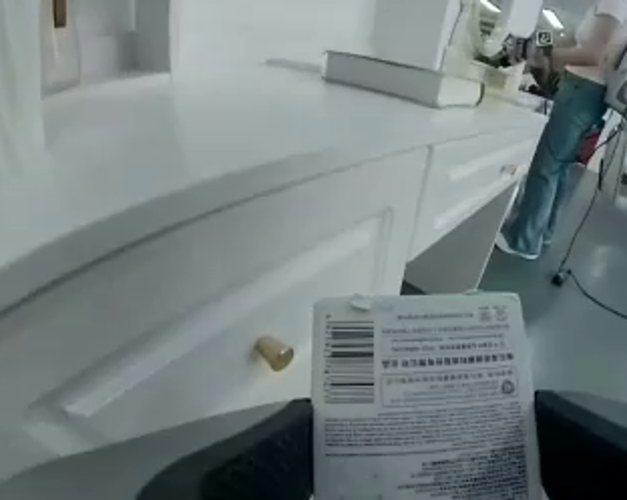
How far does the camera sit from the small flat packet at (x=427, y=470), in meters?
0.079
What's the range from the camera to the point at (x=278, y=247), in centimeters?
20.1
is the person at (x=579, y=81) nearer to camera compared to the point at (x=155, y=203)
nope
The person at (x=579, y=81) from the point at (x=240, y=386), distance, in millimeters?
1511
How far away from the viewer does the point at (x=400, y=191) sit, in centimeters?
27.1
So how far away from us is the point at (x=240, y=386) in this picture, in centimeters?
23.8
